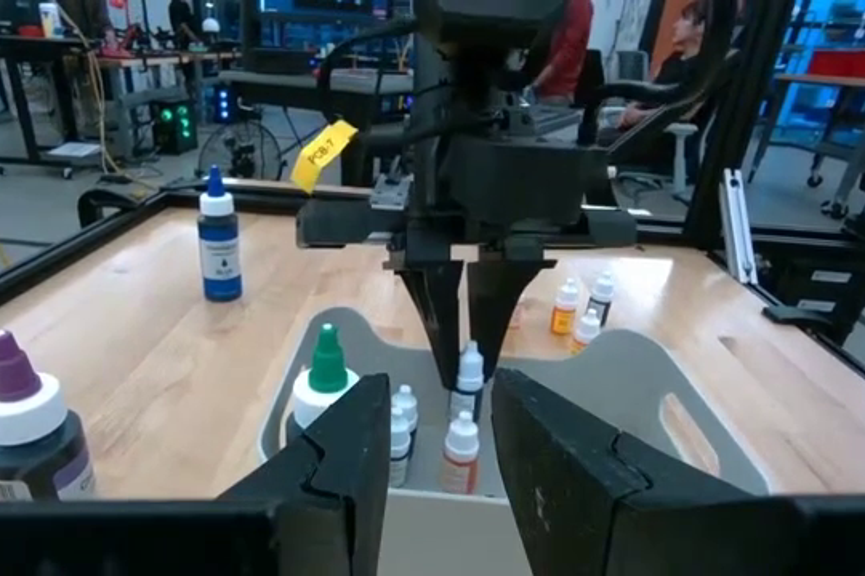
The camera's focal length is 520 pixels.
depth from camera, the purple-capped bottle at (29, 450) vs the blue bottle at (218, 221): closer
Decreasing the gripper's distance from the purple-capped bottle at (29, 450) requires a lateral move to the left.
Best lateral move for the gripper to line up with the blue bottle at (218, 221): left.
